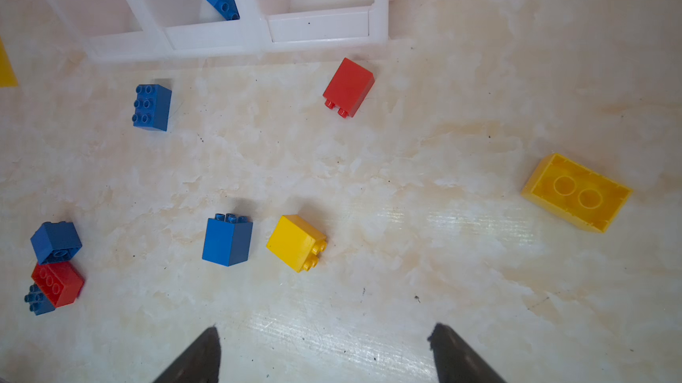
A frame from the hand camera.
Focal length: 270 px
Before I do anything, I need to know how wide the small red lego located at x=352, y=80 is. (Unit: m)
0.035m.
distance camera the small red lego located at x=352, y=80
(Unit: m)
0.242m.
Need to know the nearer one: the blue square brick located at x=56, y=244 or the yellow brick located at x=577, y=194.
The yellow brick.
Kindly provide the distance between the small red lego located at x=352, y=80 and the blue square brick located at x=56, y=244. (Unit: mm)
411mm.
